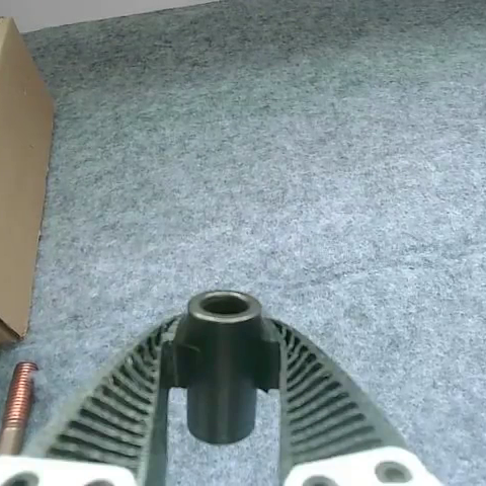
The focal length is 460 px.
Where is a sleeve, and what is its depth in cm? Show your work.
Location: (222, 380)
Edge pixels: (225, 291), (225, 443)
Apparent span = 443 - 291 = 152 px
Actual span ≈ 3.9 cm
Distance from the camera = focal length · actual span / apparent span = 460 · 3.9 / 152 = 11.8 cm
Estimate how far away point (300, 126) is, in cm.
29.7
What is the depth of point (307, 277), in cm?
23.1
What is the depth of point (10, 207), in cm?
22.9
